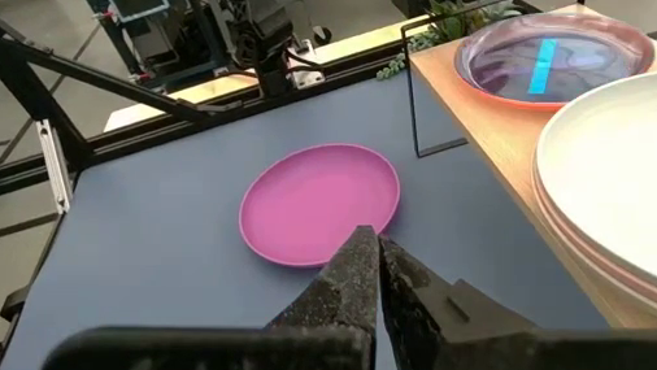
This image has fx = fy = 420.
### Compute the norm of the vector from the surface at (x=386, y=248) to the surface at (x=164, y=82).
a: 456.5 cm
b: 724.3 cm
c: 287.7 cm
d: 181.3 cm
c

### please estimate depth for the surface at (x=525, y=85)
a: 16.9 cm
b: 35.6 cm
c: 8.0 cm
b

### Along the viewing direction, how far away is the surface at (x=103, y=13)?
a: 522.9 cm
b: 1122.7 cm
c: 243.6 cm
c

### Quick one: the surface at (x=3, y=177) or the surface at (x=164, y=82), which is farther out from the camera?
a: the surface at (x=3, y=177)
b: the surface at (x=164, y=82)
b

### How far back from the lens is the surface at (x=275, y=164)?
a: 111.6 cm
b: 56.0 cm
b

### How far into the scene is the surface at (x=162, y=24), counting from the camera?
a: 71.2 cm
b: 136.3 cm
c: 499.1 cm
d: 260.8 cm
d

